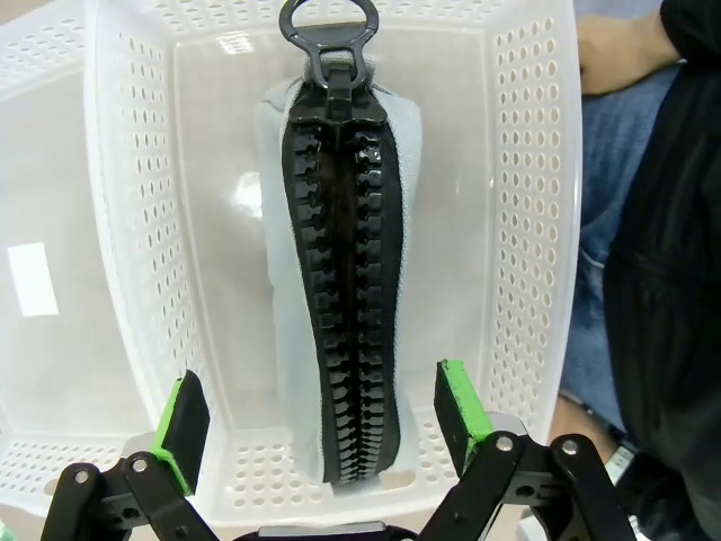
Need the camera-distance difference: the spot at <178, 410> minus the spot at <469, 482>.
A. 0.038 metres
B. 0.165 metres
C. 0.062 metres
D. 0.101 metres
A.
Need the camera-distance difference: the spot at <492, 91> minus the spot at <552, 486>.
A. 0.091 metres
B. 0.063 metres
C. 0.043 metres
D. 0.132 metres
D.
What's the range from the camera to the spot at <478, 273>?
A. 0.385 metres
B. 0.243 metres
B.
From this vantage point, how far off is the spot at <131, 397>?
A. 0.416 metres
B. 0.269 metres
B.
